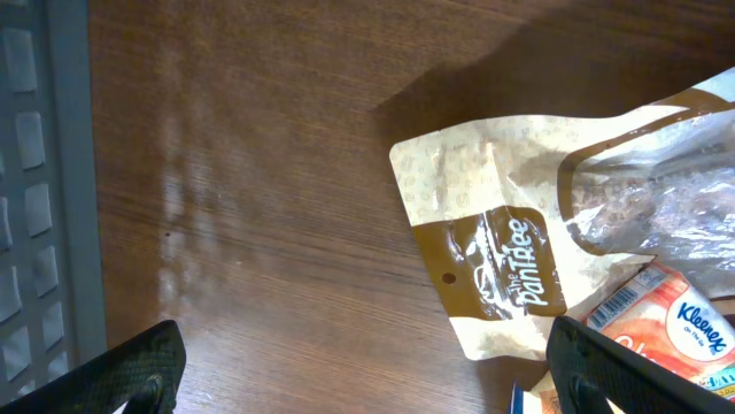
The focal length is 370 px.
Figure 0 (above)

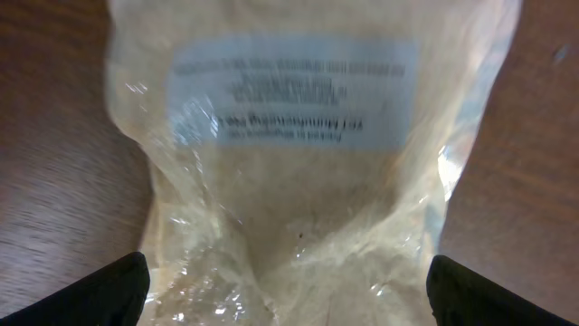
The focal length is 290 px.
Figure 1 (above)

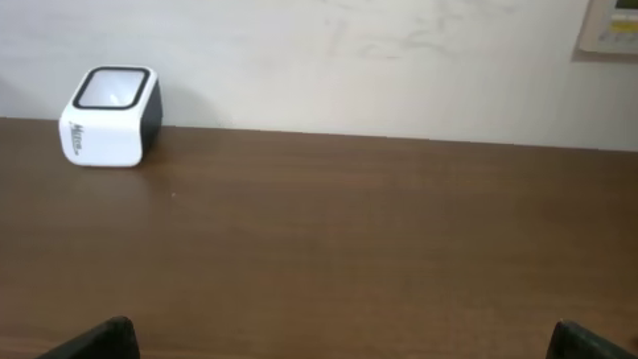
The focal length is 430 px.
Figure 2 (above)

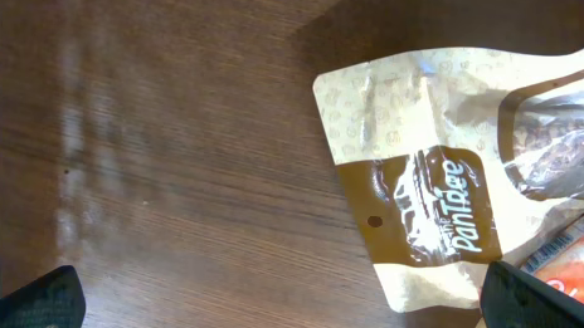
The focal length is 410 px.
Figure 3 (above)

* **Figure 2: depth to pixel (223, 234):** 16.1 inches
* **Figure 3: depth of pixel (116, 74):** 8.7 inches
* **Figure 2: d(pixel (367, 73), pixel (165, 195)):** 12.1 inches
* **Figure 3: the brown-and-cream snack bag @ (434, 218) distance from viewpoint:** 8.0 inches
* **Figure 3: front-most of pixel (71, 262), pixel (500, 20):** pixel (500, 20)
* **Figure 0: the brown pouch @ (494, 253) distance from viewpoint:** 7.7 inches
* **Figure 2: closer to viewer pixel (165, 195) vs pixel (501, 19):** pixel (165, 195)
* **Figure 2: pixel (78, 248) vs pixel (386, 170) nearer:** pixel (78, 248)
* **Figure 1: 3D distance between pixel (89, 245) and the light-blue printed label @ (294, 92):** 4.5 inches
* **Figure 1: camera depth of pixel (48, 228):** 5.2 inches
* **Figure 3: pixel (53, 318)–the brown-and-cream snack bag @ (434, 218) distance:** 6.6 inches
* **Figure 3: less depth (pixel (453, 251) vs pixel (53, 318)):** pixel (53, 318)
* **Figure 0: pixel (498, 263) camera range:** 7.8 inches
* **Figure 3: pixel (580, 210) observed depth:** 7.5 inches
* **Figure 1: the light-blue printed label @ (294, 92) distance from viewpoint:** 4.6 inches
